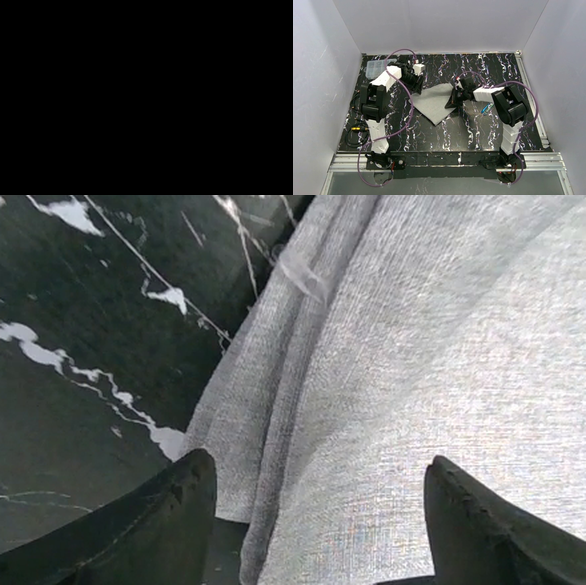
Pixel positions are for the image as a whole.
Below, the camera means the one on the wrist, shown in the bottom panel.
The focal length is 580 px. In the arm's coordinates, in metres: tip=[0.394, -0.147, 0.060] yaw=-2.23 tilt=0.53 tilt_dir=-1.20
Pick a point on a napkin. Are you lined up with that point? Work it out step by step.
Napkin: at (544, 335)
Where the gripper would land: (295, 421)
Offset right in the picture ≈ 0.097 m
Offset up in the picture ≈ 0.012 m
Picture right, in the arm's axes = (cos(yaw), sin(yaw)) = (cos(-2.23), sin(-2.23)) = (-0.612, -0.790)
Picture up, in the arm's axes = (-sin(yaw), cos(yaw)) = (0.790, -0.612)
Move = offset right × picture right + offset up × picture up = 0.097 × (-0.612, -0.790) + 0.012 × (0.790, -0.612) = (-0.050, -0.084) m
New position = tip + move = (0.394, -0.147) + (-0.050, -0.084) = (0.344, -0.231) m
Length of the move = √((-0.050)² + (-0.084)²) = 0.098 m
Lined up (within 0.02 m)? 0.098 ≥ 0.02, so no
